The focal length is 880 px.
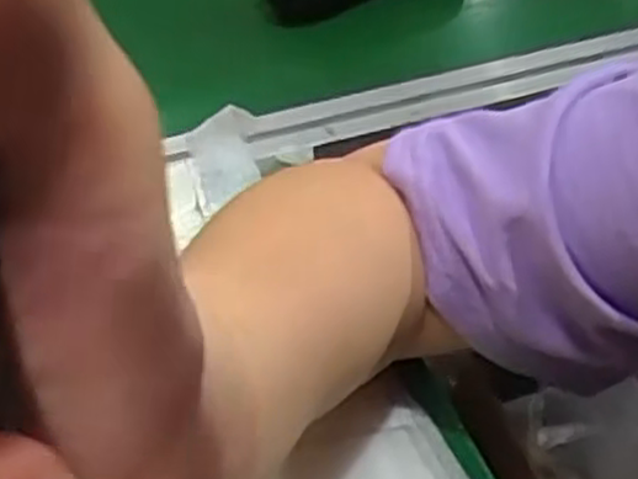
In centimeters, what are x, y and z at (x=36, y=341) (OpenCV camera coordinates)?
(-3.3, 1.2, 10.1)

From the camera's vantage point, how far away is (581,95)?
0.29m

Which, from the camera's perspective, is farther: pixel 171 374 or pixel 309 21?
pixel 309 21

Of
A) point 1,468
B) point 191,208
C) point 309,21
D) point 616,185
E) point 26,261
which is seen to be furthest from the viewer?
point 309,21

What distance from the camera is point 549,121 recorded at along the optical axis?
288 millimetres

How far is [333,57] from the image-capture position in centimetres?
64.5

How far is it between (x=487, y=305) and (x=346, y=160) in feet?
0.24

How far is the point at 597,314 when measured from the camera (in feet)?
0.94

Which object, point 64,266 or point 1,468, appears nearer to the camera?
point 1,468

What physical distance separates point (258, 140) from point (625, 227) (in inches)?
9.72

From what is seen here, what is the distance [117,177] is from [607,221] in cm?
19.7

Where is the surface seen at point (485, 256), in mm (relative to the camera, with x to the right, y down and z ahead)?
(53, 5, 289)

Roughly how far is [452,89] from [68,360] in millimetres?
440

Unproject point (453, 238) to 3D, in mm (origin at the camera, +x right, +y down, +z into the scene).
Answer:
(44, -1, 298)

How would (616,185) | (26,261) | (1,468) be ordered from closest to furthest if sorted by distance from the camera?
(1,468) → (26,261) → (616,185)

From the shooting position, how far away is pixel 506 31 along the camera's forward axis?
1301 mm

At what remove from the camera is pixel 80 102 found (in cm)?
9.2

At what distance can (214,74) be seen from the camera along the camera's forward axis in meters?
0.60

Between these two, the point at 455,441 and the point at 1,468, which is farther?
the point at 455,441

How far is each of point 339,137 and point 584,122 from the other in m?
0.22

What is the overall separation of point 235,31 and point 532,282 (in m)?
0.34

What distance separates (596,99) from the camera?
28.5 centimetres

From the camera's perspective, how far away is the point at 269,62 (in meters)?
0.61
